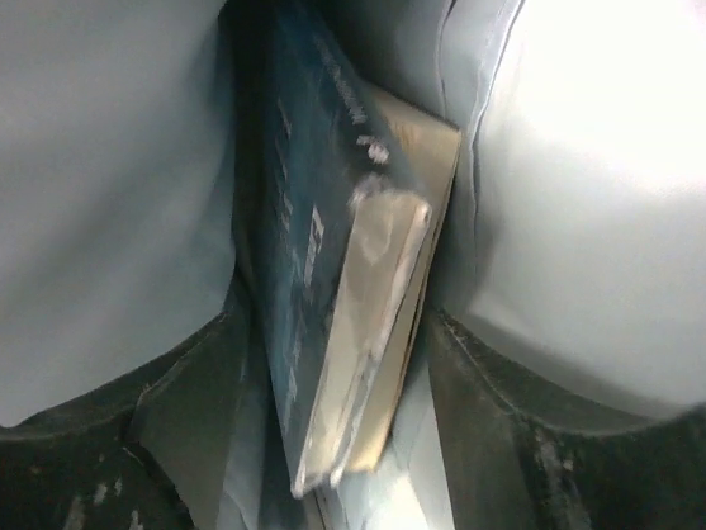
Prompt: Report the depth value at pixel (64,249).
a) 5 inches
b) 1 inch
c) 2 inches
Response: a

Prompt: For this photo, is pixel (209,387) or pixel (498,406) closer to the camera?
a) pixel (498,406)
b) pixel (209,387)
Response: a

Prompt: Assess if pixel (611,416) is at a larger distance from the camera than pixel (115,236).
a) No
b) Yes
Response: a

Prompt: From the camera's point of view, is pixel (548,410) more than 6 inches away?
a) No
b) Yes
Response: a

Prompt: Estimate how far from the lens pixel (89,103) is. Give it in inches. No need to be exact.
Response: 4 inches

Prompt: Roughly how far is pixel (209,387) from pixel (115,236) in the actual scene? Give it in inches. No need to be exact.
Response: 2 inches

Prompt: distance pixel (89,103) and pixel (611,416)
a) 5 inches
b) 7 inches
Response: a

